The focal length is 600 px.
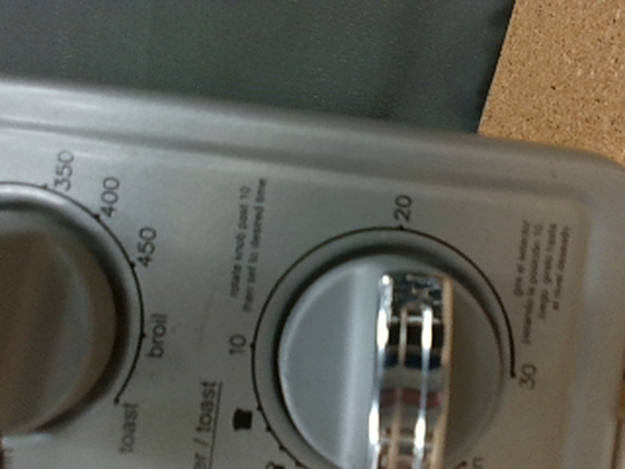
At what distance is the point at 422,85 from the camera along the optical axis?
365mm

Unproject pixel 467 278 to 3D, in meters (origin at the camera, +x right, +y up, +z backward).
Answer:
(0.024, -0.007, -0.099)

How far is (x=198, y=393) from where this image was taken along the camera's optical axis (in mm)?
97

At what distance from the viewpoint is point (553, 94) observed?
0.278 metres

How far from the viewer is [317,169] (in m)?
0.097

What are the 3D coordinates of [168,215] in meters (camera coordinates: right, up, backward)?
(-0.025, 0.003, -0.096)

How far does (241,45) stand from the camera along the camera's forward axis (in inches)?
14.03

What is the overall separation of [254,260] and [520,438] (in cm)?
5.4

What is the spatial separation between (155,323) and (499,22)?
0.331 m

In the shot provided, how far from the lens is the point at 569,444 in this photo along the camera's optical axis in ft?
0.338

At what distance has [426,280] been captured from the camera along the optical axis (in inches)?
3.23

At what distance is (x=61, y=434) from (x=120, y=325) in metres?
0.020

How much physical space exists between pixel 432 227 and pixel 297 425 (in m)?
0.038

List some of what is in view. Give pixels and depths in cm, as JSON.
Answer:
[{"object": "timer knob", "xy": [403, 358], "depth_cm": 7.9}]

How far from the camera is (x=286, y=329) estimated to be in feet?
0.316

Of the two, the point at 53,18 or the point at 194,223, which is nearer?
the point at 194,223

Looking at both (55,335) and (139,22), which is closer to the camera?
(55,335)
